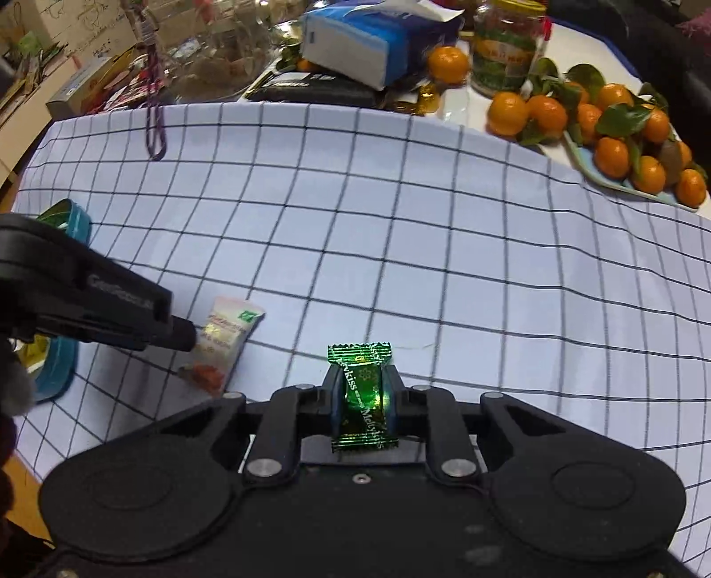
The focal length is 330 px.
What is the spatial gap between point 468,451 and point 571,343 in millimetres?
166

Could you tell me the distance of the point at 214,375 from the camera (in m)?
0.18

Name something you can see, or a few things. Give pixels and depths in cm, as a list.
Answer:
- checked tablecloth [400, 231]: 22.6 cm
- green foil candy [362, 396]: 13.0 cm

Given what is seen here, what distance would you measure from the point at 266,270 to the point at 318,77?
0.691 ft

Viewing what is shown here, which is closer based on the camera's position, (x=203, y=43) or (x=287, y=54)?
(x=203, y=43)

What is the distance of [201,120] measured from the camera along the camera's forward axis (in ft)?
0.81

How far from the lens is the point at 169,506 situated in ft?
0.13

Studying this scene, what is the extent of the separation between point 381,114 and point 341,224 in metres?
0.10

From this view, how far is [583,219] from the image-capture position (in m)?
0.22

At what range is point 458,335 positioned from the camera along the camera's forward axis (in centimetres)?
19.2

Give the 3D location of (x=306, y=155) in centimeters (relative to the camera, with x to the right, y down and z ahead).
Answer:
(-4.6, -11.1, 25.0)

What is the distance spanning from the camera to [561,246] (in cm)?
21.2

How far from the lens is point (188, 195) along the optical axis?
25.4 centimetres

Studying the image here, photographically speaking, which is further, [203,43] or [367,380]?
[203,43]

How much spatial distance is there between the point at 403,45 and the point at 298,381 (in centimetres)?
28.3

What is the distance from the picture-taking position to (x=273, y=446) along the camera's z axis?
6.3cm

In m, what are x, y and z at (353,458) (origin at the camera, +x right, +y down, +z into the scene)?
(-0.005, 0.082, 0.149)

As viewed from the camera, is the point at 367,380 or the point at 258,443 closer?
the point at 258,443
